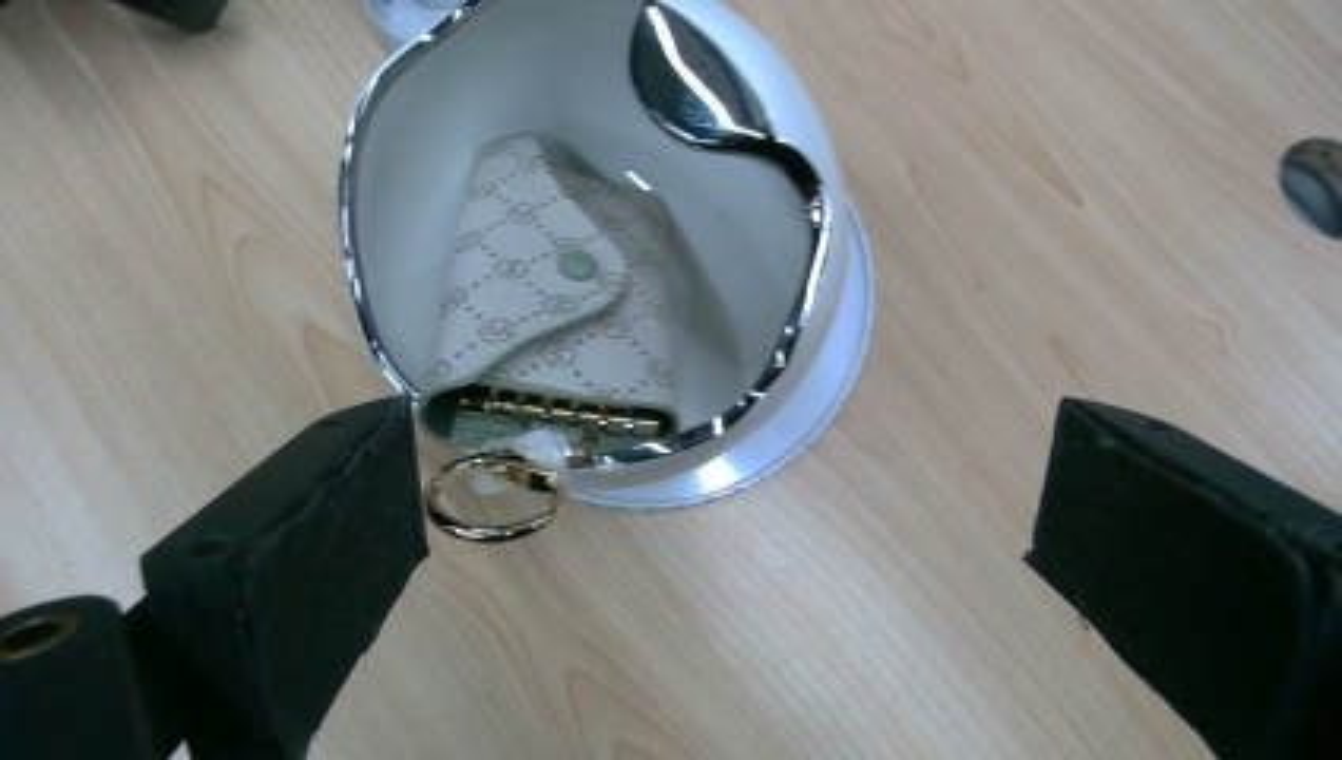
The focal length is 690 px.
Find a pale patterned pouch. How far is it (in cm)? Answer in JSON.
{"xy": [552, 343], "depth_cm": 17.1}
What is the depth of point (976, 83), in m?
0.300
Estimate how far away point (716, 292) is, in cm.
20.8
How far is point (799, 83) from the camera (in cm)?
16.2
